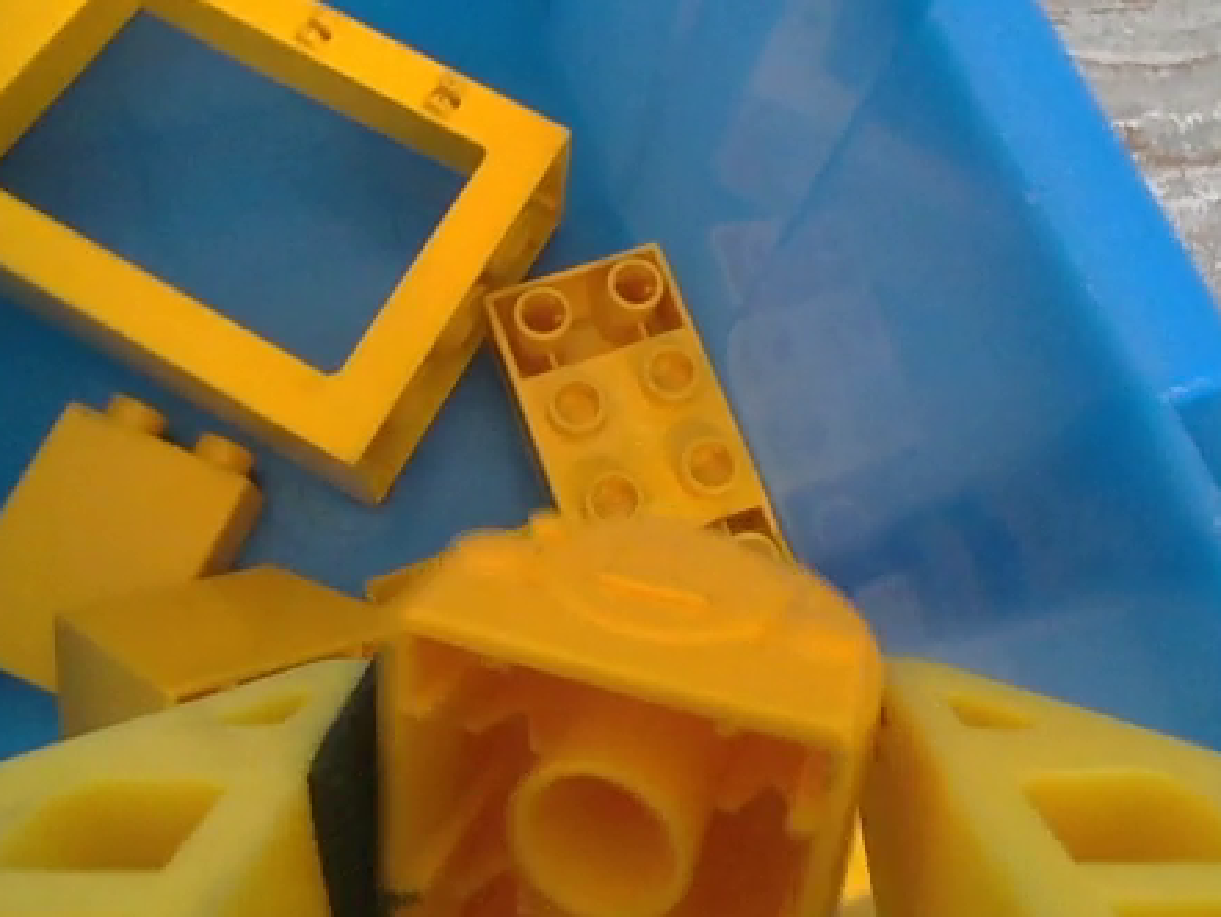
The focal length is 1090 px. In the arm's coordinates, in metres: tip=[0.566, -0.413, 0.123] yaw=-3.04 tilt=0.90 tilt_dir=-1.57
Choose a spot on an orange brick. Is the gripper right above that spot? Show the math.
Orange brick: at (622, 655)
Spot straight below the gripper: (622, 718)
Error right in the image ≈ -0.003 m
Error up in the image ≈ 0.002 m
Image right, in the arm's axes = (cos(yaw), sin(yaw)) = (cos(-3.04), sin(-3.04)) = (-0.995, -0.101)
Image up, in the arm's axes = (-sin(yaw), cos(yaw)) = (0.101, -0.995)
Move = error right × image right + error up × image up = -0.003 × (-0.995, -0.101) + 0.002 × (0.101, -0.995) = (0.003, -0.002) m
Target = tip + move = (0.566, -0.413) + (0.003, -0.002) = (0.569, -0.415) m
Distance to move = √(0.003² + (-0.002)²) = 0.004 m
Lined up (within 0.02 m)? 0.004 < 0.02, so yes
